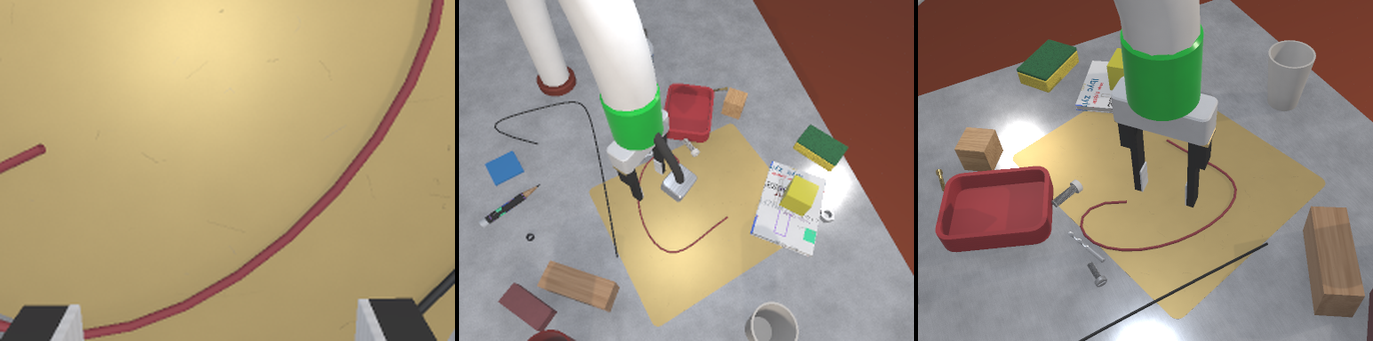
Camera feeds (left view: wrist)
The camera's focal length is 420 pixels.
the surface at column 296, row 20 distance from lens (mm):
135
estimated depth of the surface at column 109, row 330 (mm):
177
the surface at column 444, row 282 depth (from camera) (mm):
165
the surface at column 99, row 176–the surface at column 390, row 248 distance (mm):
111
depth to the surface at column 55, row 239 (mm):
168
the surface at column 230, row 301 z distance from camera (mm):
174
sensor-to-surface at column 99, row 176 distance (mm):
158
